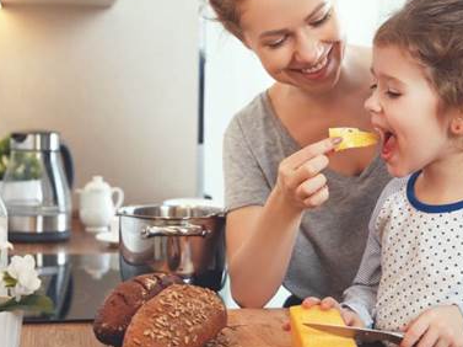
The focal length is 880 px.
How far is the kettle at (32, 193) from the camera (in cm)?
223.8
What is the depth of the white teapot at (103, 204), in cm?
241.0
